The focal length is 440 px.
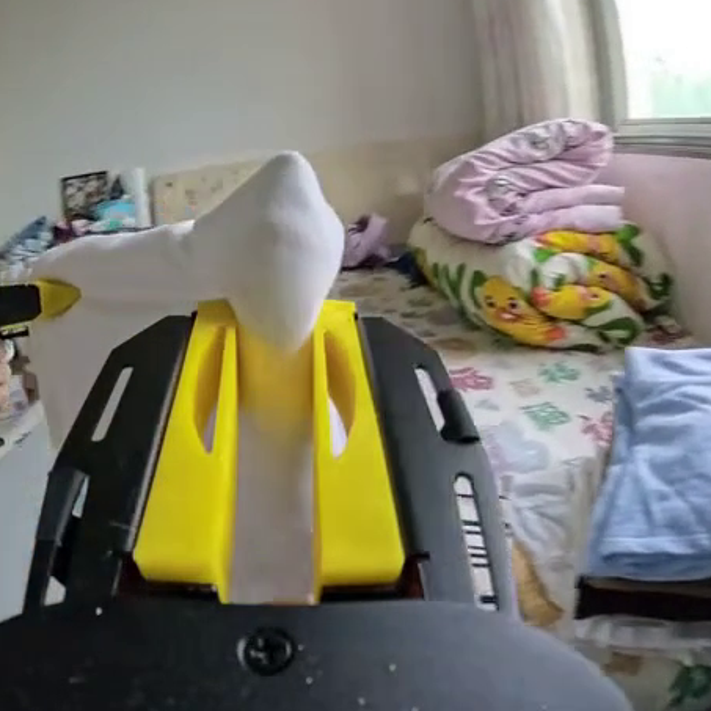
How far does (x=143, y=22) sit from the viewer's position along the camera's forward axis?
1848mm

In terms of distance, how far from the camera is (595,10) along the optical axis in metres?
1.31

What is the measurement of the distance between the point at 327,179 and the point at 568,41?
4.535 feet

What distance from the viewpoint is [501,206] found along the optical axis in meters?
1.06

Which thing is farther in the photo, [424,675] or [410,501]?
[410,501]

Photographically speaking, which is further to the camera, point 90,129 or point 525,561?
point 90,129

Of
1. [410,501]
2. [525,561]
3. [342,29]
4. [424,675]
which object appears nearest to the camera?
[424,675]

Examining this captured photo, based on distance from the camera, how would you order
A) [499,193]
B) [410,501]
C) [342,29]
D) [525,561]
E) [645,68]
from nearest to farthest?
[410,501]
[525,561]
[499,193]
[645,68]
[342,29]

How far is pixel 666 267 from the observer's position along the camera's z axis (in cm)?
112.6

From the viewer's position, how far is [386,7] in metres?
1.91

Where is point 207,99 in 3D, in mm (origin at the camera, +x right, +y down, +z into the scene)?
(-778, -1406, 2082)

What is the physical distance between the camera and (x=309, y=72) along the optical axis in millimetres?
2053

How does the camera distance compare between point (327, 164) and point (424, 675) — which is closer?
point (424, 675)

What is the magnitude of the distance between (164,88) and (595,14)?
2194 mm

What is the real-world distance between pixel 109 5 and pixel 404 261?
2.25 meters

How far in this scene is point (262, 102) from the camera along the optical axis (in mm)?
2110

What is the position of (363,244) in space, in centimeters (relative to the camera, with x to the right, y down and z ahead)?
(4.4, -53.5, 209.9)

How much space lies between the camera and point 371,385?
3.57 inches

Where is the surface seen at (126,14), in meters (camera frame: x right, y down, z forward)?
(-1.237, -1.934, 1.811)

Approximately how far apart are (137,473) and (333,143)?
2.44 meters

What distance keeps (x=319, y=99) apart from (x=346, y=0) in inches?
22.73

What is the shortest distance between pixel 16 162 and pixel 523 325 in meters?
2.99

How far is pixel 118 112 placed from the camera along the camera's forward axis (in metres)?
2.06
